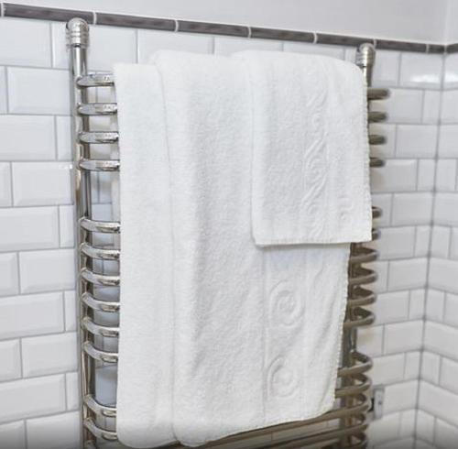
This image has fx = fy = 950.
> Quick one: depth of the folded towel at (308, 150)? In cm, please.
Approximately 196.6 cm
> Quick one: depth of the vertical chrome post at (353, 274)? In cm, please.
Approximately 225.6 cm
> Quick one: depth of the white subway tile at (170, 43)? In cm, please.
Approximately 206.2 cm
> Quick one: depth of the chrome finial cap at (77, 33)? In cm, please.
Approximately 192.2 cm
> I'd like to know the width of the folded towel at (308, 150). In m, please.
Approximately 0.238 m
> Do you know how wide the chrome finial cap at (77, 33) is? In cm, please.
Approximately 4.3 cm
